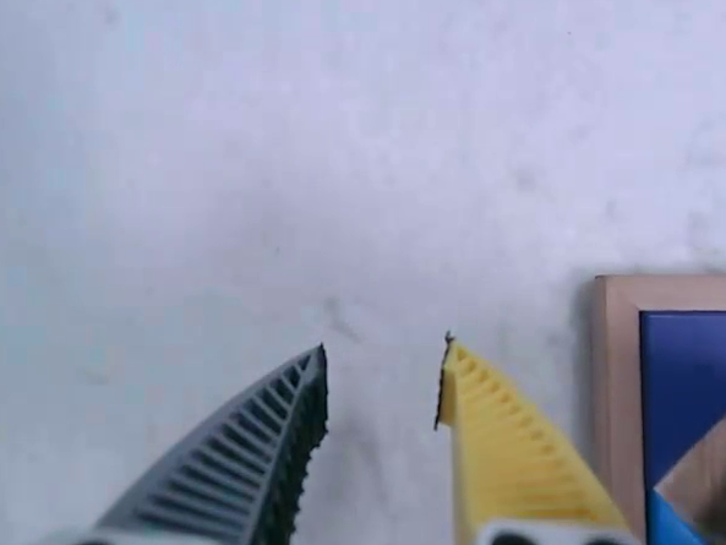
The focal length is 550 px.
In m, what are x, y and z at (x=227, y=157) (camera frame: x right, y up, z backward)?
(-0.041, 0.034, -0.165)

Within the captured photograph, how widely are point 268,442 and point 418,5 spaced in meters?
0.134

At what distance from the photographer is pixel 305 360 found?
0.122 metres

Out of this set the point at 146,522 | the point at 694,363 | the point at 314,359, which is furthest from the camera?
the point at 694,363

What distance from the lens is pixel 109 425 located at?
0.532ft

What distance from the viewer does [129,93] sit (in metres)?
0.166

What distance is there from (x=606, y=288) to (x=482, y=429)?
73 mm

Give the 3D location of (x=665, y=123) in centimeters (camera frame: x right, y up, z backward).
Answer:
(8.9, 4.4, -16.4)

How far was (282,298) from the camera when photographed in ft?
0.535

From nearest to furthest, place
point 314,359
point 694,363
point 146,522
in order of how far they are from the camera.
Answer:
point 146,522
point 314,359
point 694,363

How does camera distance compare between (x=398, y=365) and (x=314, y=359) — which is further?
(x=398, y=365)

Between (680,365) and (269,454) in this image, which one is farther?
(680,365)

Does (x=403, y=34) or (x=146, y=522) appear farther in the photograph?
(x=403, y=34)

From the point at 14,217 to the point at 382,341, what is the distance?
116 mm

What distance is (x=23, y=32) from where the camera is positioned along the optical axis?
0.549ft

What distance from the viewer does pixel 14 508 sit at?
0.161 metres

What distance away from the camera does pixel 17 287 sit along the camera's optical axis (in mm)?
164

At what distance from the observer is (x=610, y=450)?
0.152 meters

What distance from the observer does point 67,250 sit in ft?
0.540

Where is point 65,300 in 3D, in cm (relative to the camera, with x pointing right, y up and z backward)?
(-8.8, -0.8, -16.4)

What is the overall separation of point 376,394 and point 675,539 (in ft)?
0.283

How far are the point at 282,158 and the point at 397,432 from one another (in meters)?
0.088
